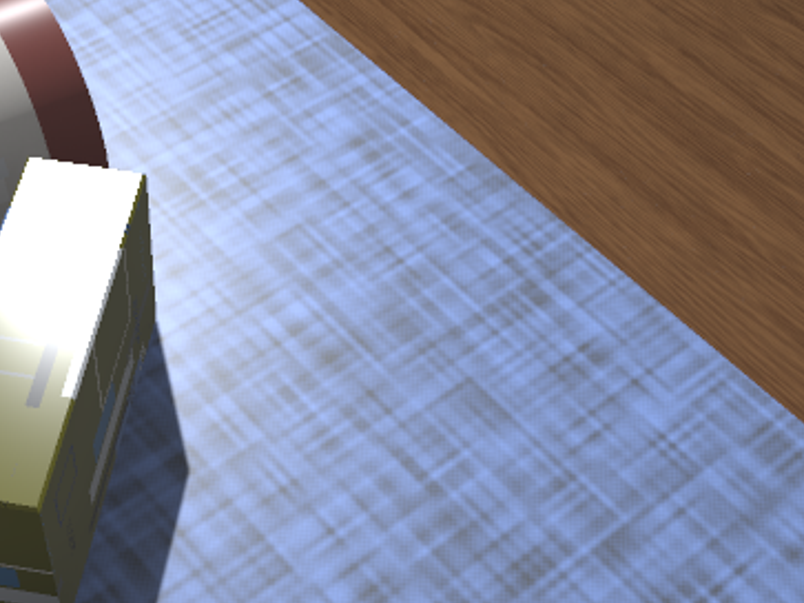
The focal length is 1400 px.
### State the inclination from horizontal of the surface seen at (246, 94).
0°

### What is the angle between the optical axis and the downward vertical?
40°

